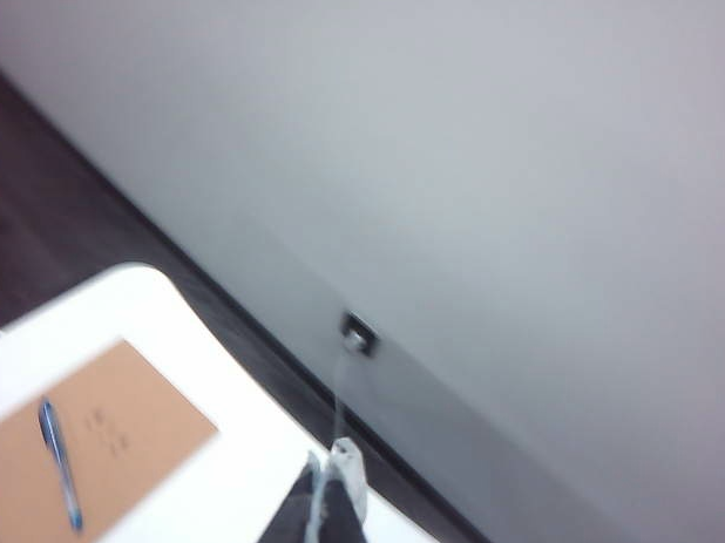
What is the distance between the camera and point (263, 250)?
4.128 ft

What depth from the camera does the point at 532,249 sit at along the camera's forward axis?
715mm

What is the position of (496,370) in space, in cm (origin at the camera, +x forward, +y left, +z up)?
(89.9, -22.6, -16.6)

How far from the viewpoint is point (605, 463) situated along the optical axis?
83.7cm

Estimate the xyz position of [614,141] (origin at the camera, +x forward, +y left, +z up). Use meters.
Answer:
(0.563, -0.265, 0.137)

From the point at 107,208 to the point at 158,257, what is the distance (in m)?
0.269

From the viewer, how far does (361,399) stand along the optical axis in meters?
1.295

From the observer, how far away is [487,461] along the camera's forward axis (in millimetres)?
1060

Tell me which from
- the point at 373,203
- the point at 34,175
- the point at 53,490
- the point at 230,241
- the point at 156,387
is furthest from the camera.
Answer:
the point at 34,175

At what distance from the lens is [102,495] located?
563 mm

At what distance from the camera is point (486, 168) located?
27.45 inches

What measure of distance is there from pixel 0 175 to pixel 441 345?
1.592m

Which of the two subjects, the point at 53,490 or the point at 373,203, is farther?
the point at 373,203

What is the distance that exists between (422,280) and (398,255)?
0.202 ft

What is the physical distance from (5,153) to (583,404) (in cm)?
193.1

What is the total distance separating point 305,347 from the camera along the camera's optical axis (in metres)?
1.375

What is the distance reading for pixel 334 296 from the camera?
113.6cm

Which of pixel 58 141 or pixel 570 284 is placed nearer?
pixel 570 284

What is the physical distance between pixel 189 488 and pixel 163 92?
914mm

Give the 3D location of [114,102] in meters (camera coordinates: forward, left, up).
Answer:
(1.406, 0.649, 0.442)

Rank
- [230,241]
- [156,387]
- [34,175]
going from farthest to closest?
[34,175]
[230,241]
[156,387]

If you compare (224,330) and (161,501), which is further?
(224,330)

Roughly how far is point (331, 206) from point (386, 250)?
0.137 metres
